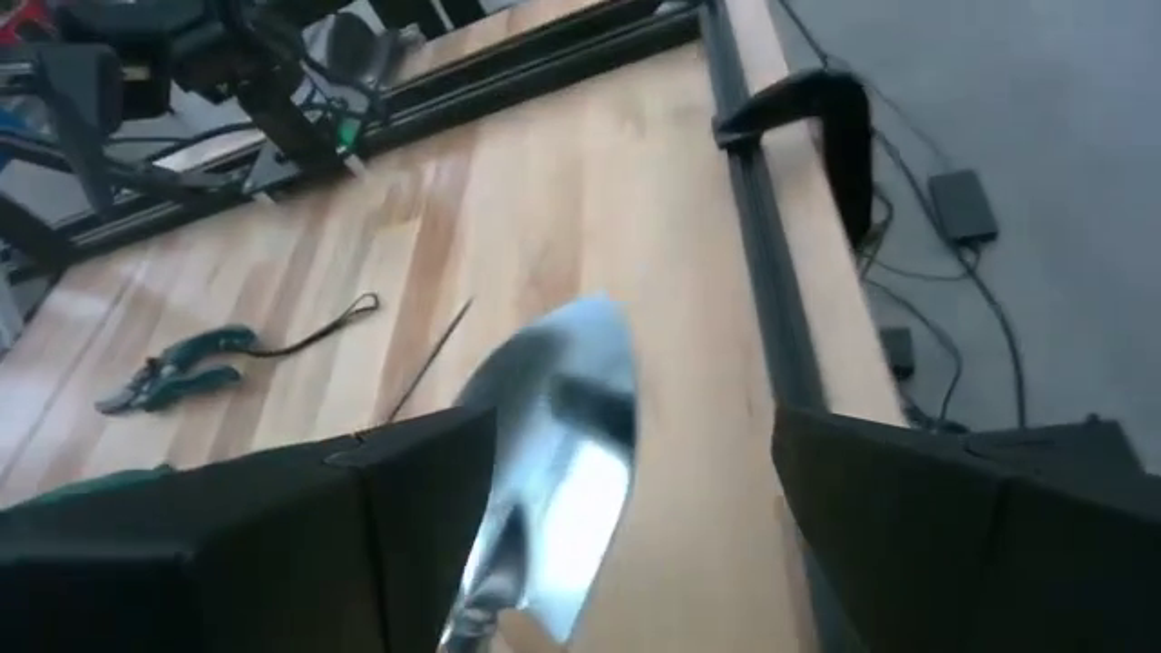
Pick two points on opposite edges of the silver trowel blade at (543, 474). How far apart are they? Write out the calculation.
True size ≈ 15.5 cm
Edge pixels: (536, 616), (552, 312)
Size in the image = √((552 − 536)² + (616 − 312)²) = 304 px
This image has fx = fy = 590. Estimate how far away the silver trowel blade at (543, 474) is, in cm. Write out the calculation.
Distance from the camera = focal length × true size ÷ size in the image = 590 × 15.5 ÷ 304 = 30.1 cm
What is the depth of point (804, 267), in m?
0.280
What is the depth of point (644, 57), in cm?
44.4
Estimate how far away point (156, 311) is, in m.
0.520
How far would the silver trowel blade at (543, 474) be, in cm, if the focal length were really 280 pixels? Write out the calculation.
Distance from the camera = focal length × true size ÷ size in the image = 280 × 15.5 ÷ 304 = 14.3 cm
